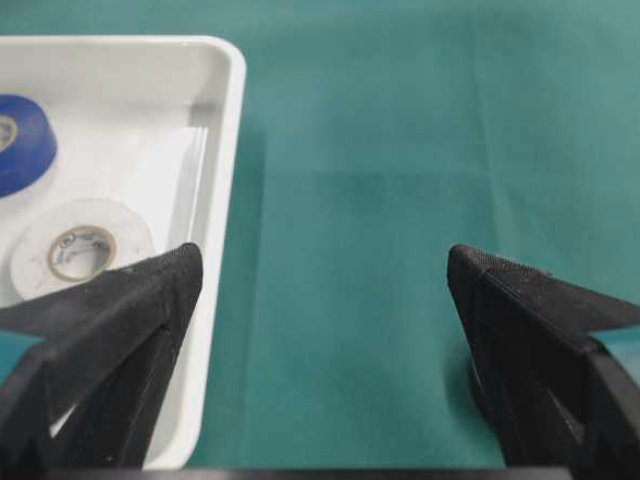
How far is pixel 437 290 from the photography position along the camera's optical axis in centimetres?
39.1

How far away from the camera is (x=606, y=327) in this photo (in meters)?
0.104

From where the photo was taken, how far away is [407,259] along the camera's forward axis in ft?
1.320

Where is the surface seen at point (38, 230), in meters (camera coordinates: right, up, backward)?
(-0.159, 0.006, -0.390)

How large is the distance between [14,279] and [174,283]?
0.874ft

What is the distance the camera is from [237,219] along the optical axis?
0.420 meters

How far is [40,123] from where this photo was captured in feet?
1.440

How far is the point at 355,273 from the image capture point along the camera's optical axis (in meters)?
0.397

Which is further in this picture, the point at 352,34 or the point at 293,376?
the point at 352,34

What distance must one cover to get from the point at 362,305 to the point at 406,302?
0.080 ft

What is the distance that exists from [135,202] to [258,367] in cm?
13.5

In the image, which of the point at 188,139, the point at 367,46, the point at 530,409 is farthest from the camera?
the point at 367,46

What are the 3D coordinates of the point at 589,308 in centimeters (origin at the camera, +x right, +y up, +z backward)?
(4.4, -1.1, -11.2)

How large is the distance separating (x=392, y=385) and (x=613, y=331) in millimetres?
264

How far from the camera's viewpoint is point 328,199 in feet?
1.404

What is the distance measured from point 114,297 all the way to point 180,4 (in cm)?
46.4

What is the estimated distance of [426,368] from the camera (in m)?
0.364

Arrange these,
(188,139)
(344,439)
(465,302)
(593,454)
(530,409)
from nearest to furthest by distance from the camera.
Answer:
(593,454) < (530,409) < (465,302) < (344,439) < (188,139)

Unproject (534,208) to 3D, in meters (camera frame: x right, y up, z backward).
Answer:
(0.131, 0.019, -0.423)

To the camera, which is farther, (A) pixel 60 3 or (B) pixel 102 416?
(A) pixel 60 3

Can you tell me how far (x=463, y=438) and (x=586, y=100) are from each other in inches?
10.21

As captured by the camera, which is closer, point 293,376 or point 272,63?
point 293,376

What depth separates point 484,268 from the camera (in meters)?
0.141
